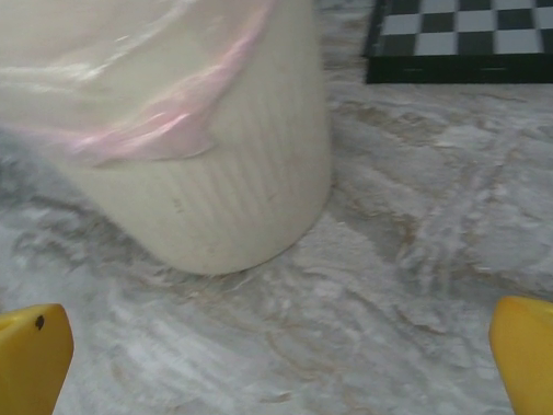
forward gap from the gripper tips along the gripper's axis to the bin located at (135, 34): 11.5 centimeters
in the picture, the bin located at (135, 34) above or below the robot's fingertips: above
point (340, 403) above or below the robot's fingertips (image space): below
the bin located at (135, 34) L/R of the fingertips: left
